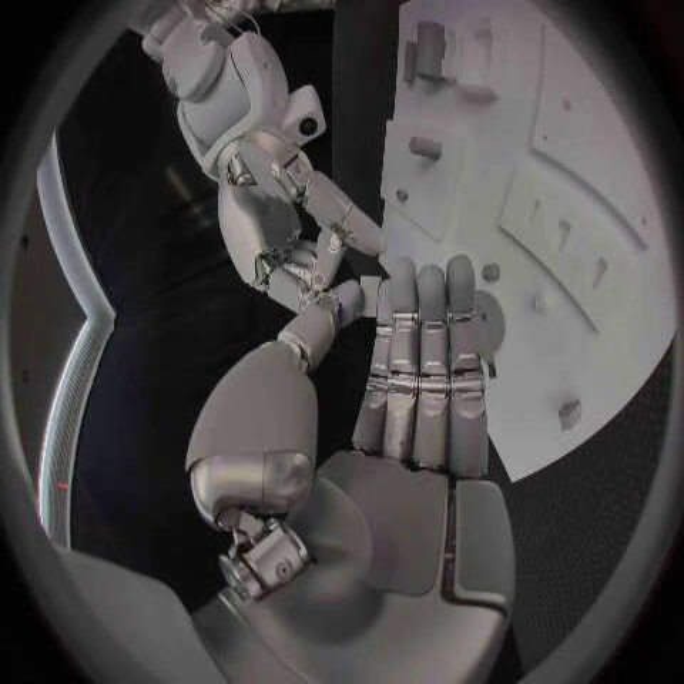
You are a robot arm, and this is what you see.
3D dist the surface at (207, 342) to the surface at (188, 413) (millimeters) ... 322
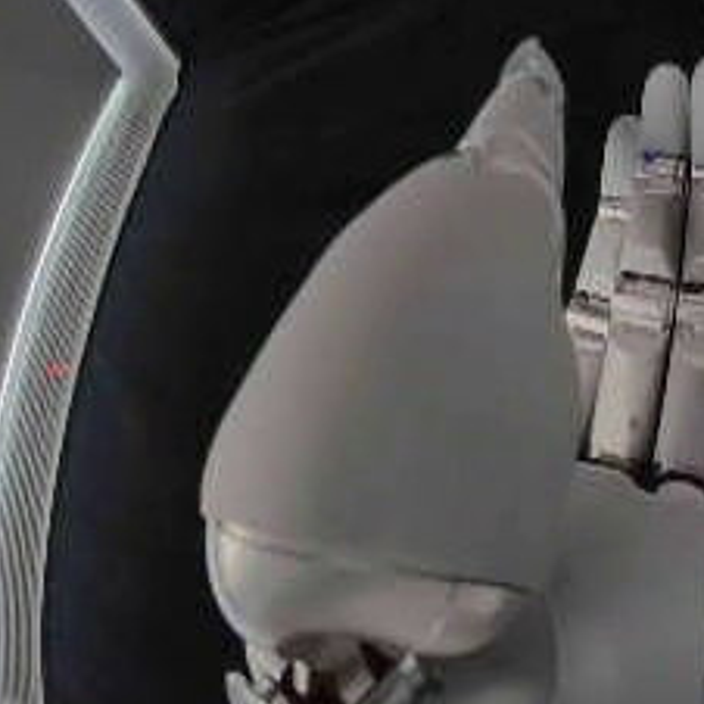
3D dist the surface at (331, 216) to the surface at (176, 275) (millimeters) ... 637
